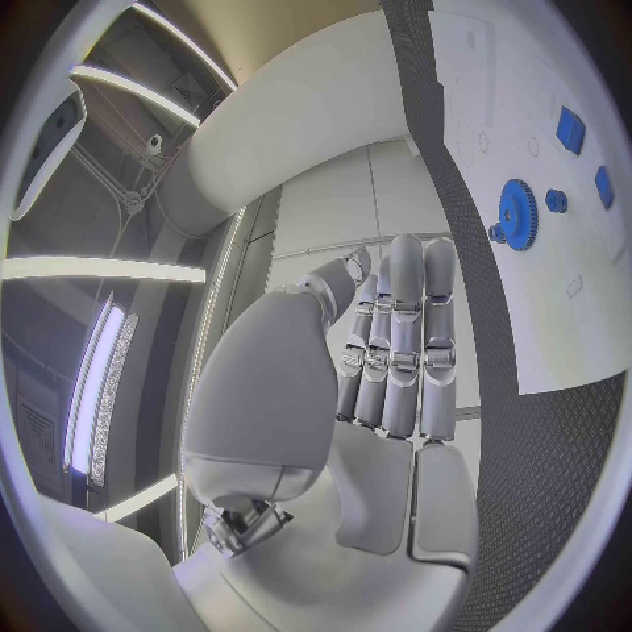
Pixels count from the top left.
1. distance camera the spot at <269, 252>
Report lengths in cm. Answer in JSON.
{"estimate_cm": 153.0}
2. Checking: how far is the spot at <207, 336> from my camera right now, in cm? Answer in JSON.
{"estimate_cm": 127.7}
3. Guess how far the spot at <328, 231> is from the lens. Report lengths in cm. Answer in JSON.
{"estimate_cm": 120.7}
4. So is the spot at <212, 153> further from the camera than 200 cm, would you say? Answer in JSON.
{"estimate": false}
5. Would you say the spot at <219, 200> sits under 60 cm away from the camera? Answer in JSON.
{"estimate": false}
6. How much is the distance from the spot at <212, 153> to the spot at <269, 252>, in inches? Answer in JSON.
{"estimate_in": 31.9}
